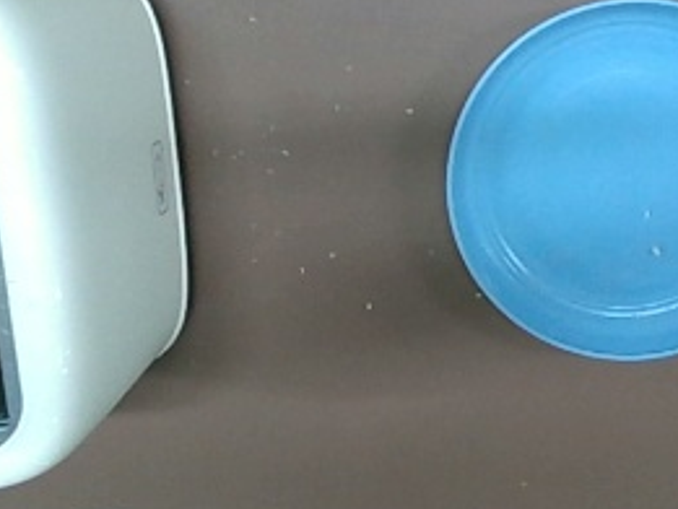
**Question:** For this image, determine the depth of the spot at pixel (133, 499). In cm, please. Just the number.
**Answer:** 64.7

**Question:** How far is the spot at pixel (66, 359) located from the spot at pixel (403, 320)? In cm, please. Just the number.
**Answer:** 20.4

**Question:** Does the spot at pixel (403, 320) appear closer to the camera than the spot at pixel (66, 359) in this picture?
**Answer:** No

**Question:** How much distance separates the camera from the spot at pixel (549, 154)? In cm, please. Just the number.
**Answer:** 53.4

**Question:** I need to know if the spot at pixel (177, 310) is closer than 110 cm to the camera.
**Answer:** Yes

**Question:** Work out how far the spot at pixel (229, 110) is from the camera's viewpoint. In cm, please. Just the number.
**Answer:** 56.2

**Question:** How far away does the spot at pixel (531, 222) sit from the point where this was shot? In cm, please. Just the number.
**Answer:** 54.7

